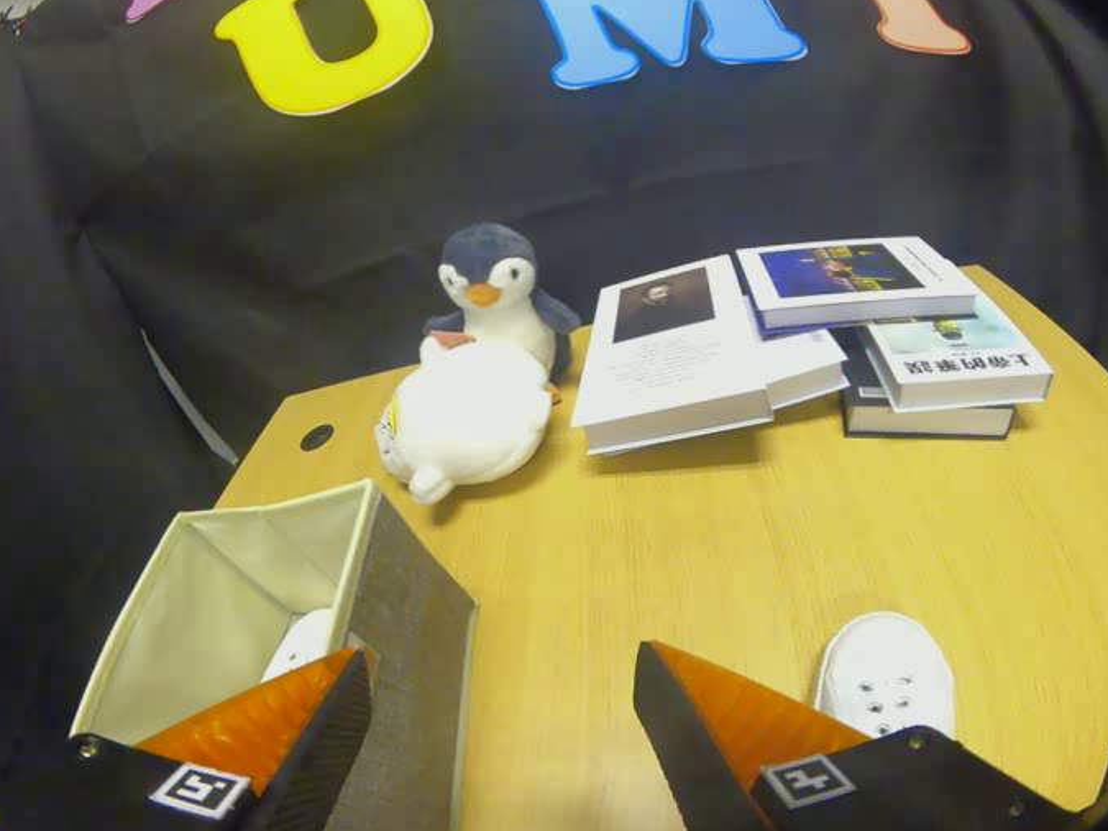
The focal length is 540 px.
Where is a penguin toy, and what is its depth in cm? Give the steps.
Pixel: (509, 314)
Opposite edges: (444, 288), (579, 320)
Size in the image = √((579 - 444)² + (320 - 288)²) = 139 px
Real size ≈ 15.1 cm
Depth = focal length · real size / size in the image = 540 · 15.1 / 139 = 58.7 cm
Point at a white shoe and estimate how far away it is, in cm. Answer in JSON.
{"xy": [882, 692], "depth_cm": 21.4}
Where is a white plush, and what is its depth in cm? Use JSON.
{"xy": [465, 416], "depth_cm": 48.5}
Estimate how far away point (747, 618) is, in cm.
32.0
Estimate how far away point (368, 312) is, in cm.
85.7
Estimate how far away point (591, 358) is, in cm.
51.9
